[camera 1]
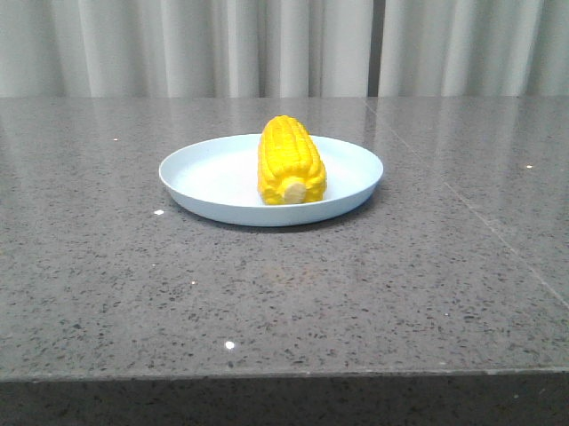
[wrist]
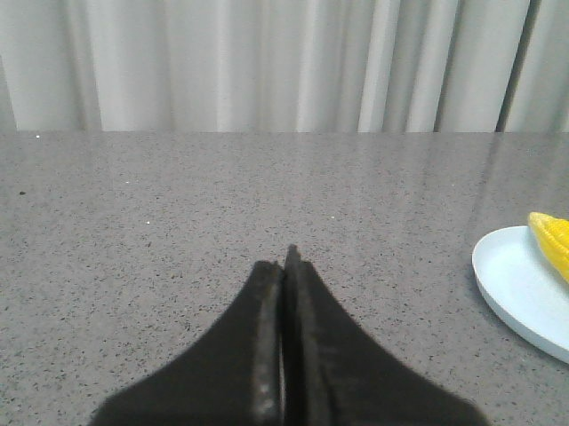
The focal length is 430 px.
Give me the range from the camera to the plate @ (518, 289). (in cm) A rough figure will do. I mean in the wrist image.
38 centimeters
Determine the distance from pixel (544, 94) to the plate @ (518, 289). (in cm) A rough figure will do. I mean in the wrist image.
52 centimeters
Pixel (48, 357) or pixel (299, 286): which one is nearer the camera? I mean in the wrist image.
Pixel (299, 286)
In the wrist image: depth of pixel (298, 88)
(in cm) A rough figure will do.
70 centimeters
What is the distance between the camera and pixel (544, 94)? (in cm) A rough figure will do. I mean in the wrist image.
76 centimeters
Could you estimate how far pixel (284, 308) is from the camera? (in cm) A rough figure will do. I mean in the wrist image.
11 centimeters
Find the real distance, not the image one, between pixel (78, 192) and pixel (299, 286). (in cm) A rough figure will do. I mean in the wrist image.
48 centimeters
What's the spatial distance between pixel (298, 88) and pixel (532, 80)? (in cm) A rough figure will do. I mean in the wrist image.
39 centimeters
